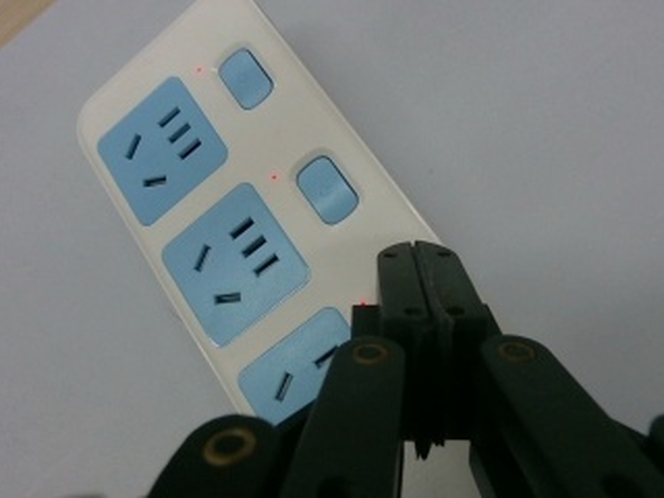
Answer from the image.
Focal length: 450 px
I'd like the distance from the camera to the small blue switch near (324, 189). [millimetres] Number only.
119
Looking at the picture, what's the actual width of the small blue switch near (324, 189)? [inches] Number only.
0.5
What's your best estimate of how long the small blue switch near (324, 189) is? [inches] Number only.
0.7
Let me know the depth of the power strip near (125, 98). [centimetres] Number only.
13.6
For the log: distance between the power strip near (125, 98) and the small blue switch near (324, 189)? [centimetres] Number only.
7.2
